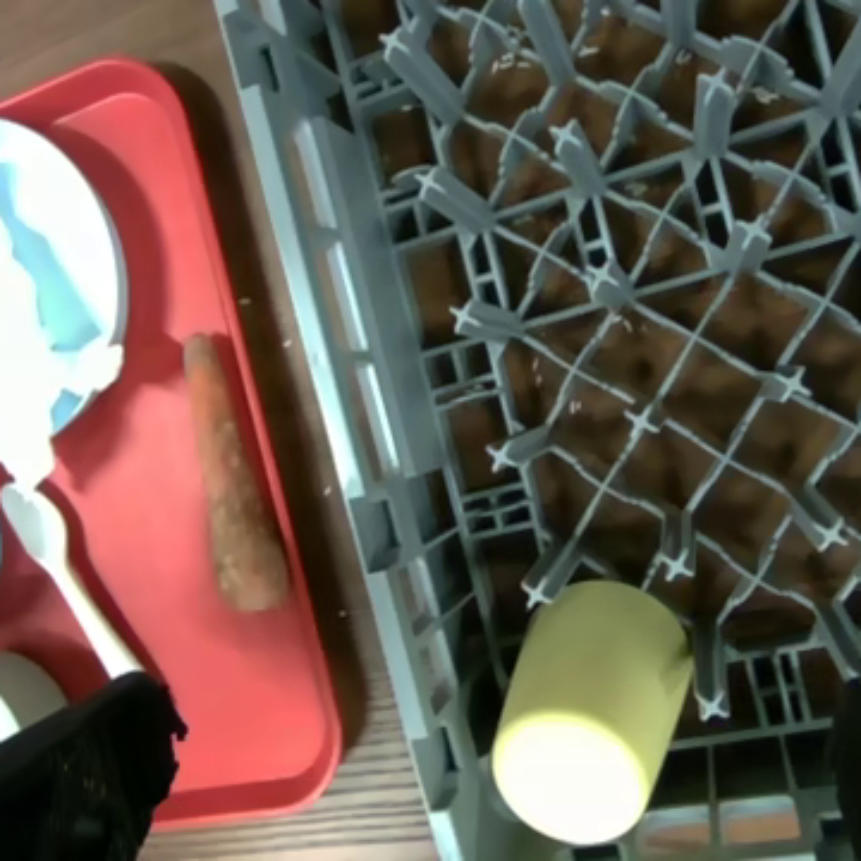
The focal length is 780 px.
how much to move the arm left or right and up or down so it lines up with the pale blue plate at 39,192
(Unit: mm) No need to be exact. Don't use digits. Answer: Left: two hundred fifty-five millimetres, up: fourteen millimetres.
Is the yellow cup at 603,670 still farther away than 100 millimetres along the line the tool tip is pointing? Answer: Yes.
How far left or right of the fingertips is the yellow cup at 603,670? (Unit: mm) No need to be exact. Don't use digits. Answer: Right: thirty-nine millimetres.
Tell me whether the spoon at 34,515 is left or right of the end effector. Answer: Left.
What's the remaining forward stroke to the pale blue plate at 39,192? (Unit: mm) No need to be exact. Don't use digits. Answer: Three hundred sixty-seven millimetres.
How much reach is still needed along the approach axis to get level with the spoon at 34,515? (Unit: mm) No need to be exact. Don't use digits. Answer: Three hundred two millimetres.
